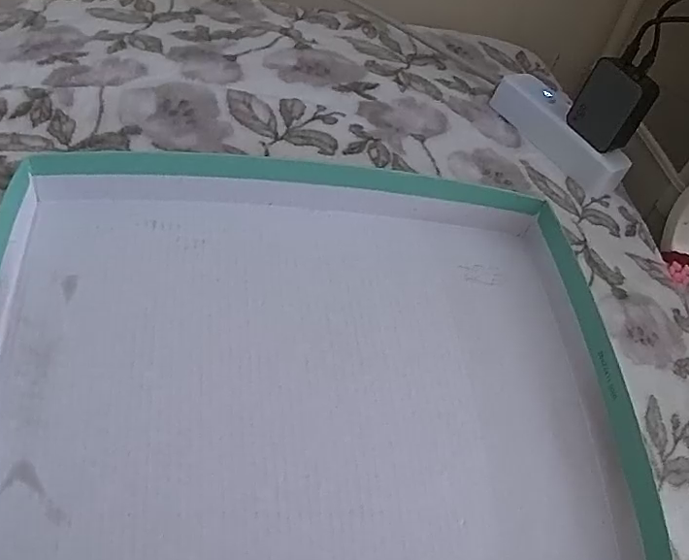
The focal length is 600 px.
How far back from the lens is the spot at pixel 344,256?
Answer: The estimated depth of the spot at pixel 344,256 from the camera is 12.3 inches.
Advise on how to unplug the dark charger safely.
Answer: Hold the white block steady and pull the charger by its body, not by its cables.
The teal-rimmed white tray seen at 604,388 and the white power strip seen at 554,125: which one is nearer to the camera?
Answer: Weighing the teal-rimmed white tray seen at 604,388 against the white power strip seen at 554,125 for camera distance, the nearer is the teal-rimmed white tray.
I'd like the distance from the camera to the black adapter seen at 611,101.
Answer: The camera is separated from the black adapter seen at 611,101 by 15.6 inches.
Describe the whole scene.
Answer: A shallow, empty white box with a green rim rests on fabric printed with grey flowers and leaves. Behind it, a black charger with cables is plugged into a white power strip with a small light. A bit of something pink and red shows at the right edge.
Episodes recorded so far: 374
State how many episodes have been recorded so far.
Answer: 374 episodes
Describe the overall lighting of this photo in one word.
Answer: Dim
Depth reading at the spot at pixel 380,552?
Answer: From the viewpoint of this photo, the spot at pixel 380,552 is 8.5 inches away.
